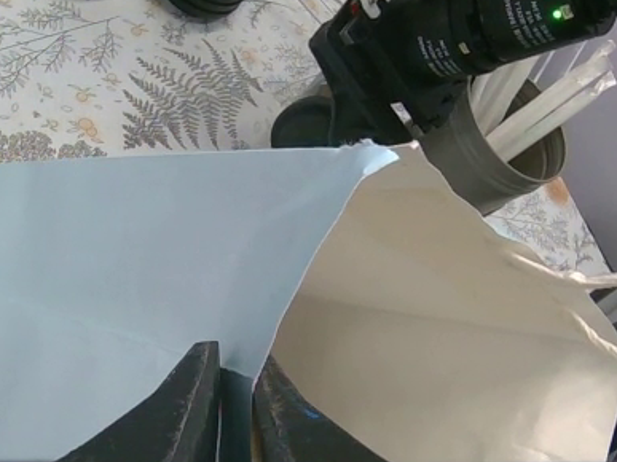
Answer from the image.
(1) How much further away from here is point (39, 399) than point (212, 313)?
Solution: Roughly 0.043 meters.
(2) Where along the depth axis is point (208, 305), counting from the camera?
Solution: Roughly 0.151 meters.
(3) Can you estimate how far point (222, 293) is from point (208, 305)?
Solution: Roughly 0.005 meters.
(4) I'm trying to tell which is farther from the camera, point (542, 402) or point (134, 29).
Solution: Point (134, 29).
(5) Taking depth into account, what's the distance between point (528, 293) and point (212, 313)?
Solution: Roughly 0.163 meters.
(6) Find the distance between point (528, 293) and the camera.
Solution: Roughly 0.267 meters.
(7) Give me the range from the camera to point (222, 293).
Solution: Roughly 0.150 meters.
